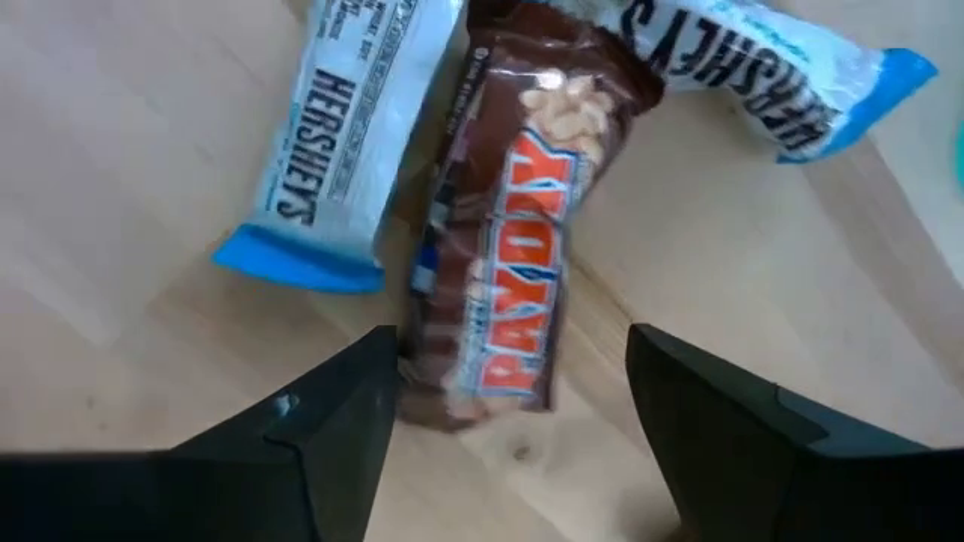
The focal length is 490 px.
Am I, at my fingertips, closer than 3.8 cm to the brown PayDay bar near (505, 271)? (yes/no)
Yes.
